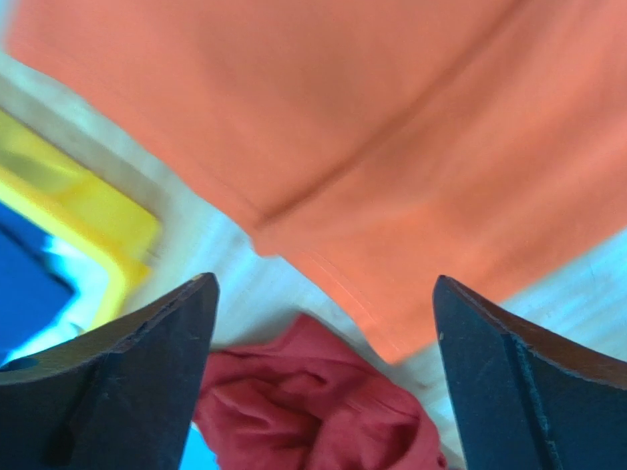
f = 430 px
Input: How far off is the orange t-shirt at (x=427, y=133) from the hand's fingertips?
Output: 10.8 centimetres
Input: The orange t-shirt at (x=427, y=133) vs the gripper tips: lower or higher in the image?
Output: higher
